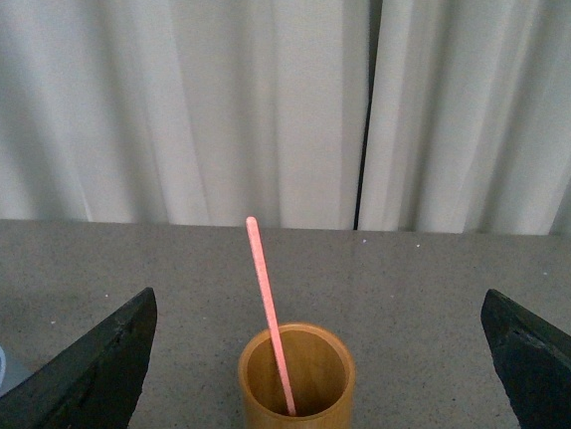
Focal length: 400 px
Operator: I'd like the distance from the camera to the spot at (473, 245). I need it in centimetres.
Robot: Approximately 61.7cm
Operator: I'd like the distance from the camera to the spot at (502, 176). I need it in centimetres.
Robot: Approximately 64.7cm
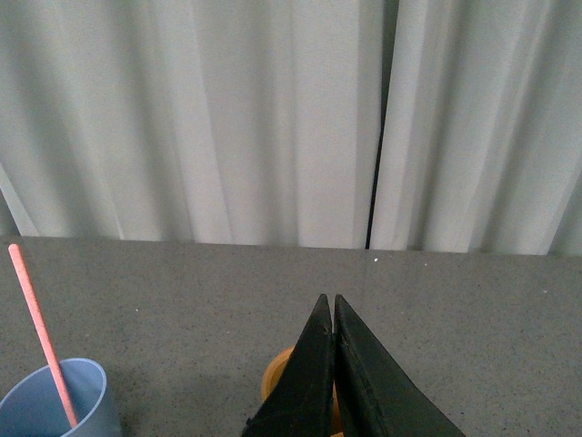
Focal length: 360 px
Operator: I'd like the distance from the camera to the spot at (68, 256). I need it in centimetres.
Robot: Approximately 63.8cm
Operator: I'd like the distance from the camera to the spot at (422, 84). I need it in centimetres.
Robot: Approximately 50.1cm
